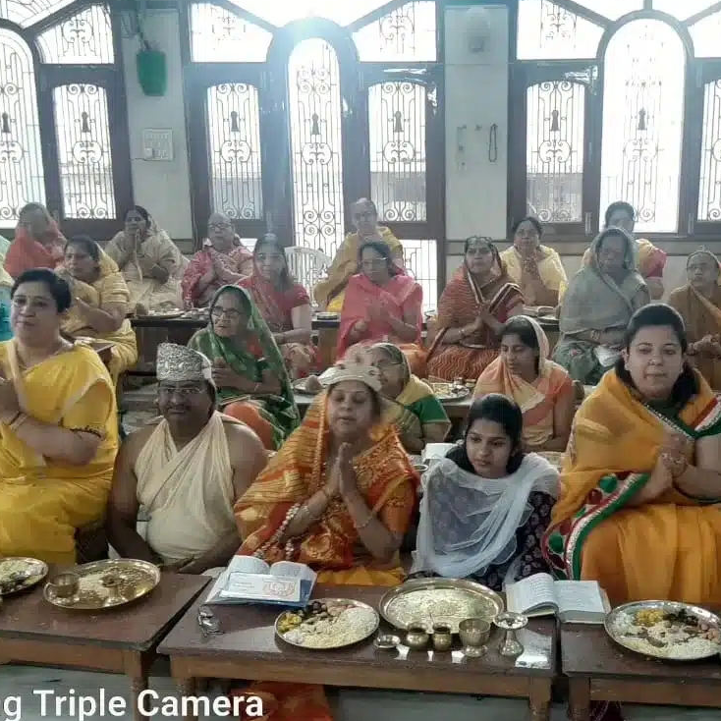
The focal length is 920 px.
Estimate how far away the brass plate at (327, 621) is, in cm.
254.7
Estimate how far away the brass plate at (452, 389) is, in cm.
473.0
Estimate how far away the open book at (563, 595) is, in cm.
265.2
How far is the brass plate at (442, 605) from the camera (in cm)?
271.3
